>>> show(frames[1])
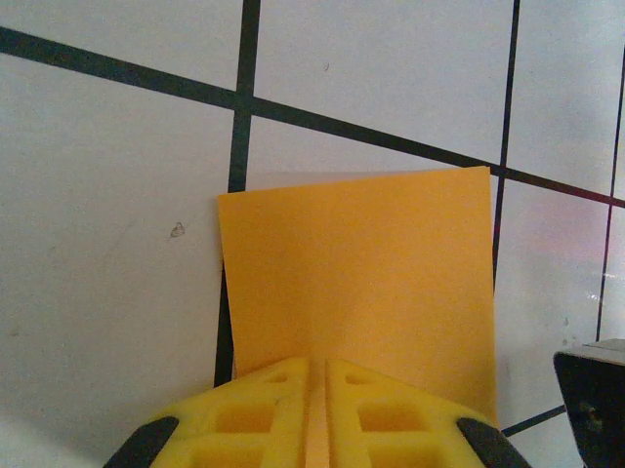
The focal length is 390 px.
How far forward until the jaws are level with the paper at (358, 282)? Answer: For the fingertips to be even with the paper at (358, 282), the arm must advance 1.8 centimeters.
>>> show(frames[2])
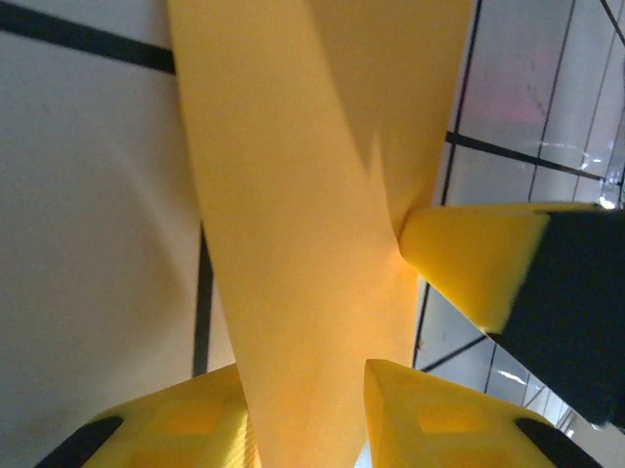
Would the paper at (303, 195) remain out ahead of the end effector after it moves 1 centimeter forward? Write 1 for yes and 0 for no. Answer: 1
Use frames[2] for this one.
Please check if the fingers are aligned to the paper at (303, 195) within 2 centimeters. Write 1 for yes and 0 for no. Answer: 0
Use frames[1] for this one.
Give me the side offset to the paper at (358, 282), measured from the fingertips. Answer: The horizontal offset in the image from the tool tip to the paper at (358, 282) is 1.1 centimeters to the right.
